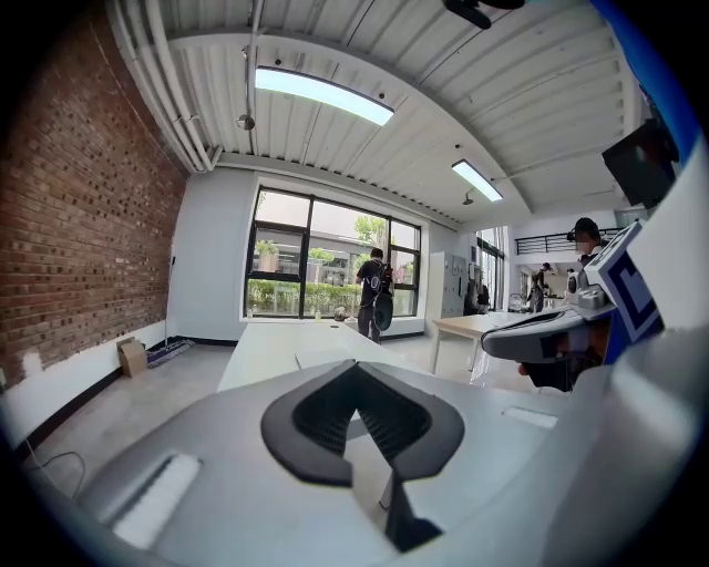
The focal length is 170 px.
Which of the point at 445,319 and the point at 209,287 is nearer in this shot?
the point at 445,319

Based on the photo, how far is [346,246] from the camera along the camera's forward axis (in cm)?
316.3

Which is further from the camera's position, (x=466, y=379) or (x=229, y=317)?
(x=229, y=317)

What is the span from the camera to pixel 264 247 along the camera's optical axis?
2533 millimetres

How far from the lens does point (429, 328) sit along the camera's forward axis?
347.1cm

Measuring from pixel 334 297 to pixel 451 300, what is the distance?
100.07 inches

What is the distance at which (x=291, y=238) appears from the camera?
8.913ft

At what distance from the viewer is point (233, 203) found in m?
2.097

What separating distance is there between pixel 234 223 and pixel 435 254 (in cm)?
385.9

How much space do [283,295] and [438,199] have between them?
356.8 centimetres

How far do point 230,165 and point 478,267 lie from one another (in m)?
5.976

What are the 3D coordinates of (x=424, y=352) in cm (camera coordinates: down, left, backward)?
(122.6, -121.7, -257.9)

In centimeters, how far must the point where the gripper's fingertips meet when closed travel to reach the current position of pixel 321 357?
52.3

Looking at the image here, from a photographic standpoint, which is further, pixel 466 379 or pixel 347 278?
pixel 347 278

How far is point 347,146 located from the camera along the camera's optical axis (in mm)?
1969

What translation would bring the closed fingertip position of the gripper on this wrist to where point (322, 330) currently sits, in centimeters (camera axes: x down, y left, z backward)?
(23.1, 17.8, -80.7)

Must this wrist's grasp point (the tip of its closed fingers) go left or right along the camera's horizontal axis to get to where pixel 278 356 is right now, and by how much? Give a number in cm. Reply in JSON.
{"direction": "left", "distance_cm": 26.9}

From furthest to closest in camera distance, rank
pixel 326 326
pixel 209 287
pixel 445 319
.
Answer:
pixel 209 287 → pixel 445 319 → pixel 326 326

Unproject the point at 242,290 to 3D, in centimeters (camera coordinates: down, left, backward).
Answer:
(15.1, 164.5, -221.7)

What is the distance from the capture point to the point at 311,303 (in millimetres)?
2875

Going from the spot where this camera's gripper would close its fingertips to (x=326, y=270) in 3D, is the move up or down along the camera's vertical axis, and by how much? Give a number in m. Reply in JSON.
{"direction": "up", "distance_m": 0.232}

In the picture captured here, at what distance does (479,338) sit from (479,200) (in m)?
3.163

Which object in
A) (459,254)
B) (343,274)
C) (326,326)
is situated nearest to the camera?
(326,326)

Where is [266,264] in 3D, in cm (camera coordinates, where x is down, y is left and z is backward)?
(-27.0, 141.6, -255.3)

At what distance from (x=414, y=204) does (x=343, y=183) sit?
1.633 m

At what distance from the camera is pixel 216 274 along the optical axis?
2019 millimetres

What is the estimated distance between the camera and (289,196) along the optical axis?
2.701 metres
